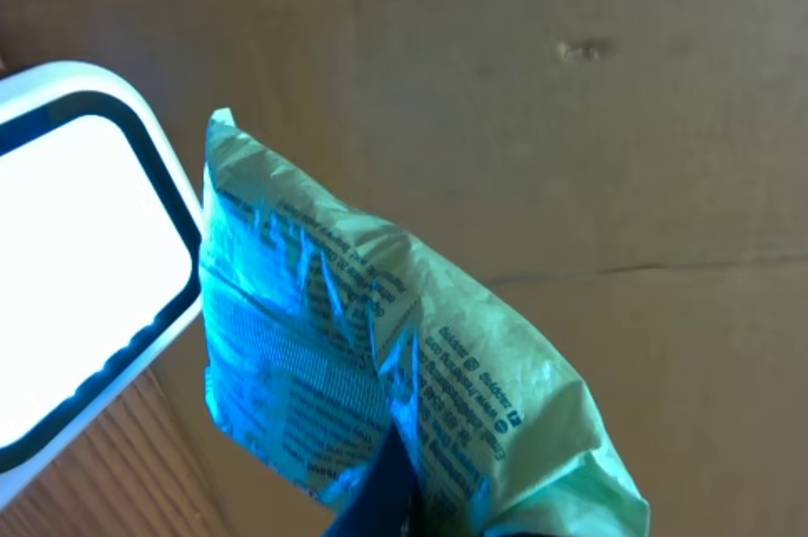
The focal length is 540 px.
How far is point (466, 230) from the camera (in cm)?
24.2
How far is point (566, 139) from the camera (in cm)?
22.1
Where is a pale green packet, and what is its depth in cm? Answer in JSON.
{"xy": [399, 384], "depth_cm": 8.3}
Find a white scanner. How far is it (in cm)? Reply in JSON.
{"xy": [42, 276], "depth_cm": 13.2}
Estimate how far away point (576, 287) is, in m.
0.249
